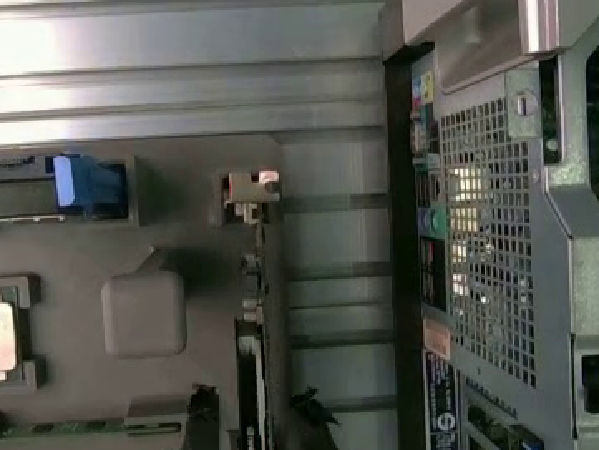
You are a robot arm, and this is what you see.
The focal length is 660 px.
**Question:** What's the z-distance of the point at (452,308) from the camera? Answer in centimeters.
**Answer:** 33.6 centimeters.

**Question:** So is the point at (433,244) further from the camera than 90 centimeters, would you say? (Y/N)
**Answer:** N.

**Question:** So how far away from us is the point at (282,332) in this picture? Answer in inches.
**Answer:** 14.9 inches.

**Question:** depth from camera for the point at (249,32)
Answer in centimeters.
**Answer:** 37.5 centimeters.

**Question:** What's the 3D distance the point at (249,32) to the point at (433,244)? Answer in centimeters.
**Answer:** 15.8 centimeters.

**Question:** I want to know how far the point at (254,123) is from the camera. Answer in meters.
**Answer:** 0.378 meters.

